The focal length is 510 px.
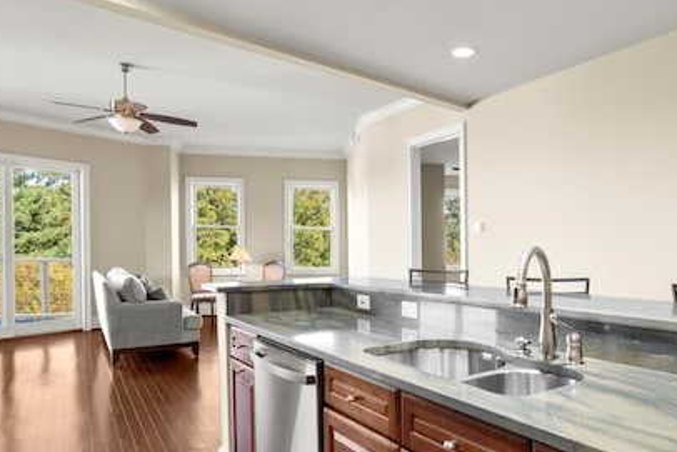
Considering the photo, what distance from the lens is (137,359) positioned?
5.70 meters

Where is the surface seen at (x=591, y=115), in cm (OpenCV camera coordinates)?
(205, -89, 393)

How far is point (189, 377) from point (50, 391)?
1045 millimetres

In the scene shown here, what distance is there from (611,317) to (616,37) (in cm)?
276

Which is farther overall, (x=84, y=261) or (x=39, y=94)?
(x=84, y=261)

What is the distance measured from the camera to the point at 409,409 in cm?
138

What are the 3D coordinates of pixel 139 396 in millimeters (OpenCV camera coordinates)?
(-1558, 1357, 4274)

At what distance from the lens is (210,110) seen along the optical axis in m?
6.44

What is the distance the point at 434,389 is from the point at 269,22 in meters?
2.82

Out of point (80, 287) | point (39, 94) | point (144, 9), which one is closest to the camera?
point (144, 9)

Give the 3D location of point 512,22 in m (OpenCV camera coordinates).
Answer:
(1.15, -1.34, 3.25)

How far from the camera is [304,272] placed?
9.01 metres

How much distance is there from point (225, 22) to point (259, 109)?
2.91 metres

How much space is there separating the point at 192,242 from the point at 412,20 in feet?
20.3

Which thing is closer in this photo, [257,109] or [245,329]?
[245,329]

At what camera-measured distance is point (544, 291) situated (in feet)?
5.11

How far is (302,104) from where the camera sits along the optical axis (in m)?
6.04

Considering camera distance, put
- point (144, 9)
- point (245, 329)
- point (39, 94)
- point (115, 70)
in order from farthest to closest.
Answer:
point (39, 94) > point (115, 70) > point (144, 9) > point (245, 329)

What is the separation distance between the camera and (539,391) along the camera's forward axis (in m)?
1.49

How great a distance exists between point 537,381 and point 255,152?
7.78 m

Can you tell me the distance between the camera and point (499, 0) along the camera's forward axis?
2.97 m

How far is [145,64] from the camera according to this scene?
4.73 m

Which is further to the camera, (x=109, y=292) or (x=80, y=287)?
(x=80, y=287)
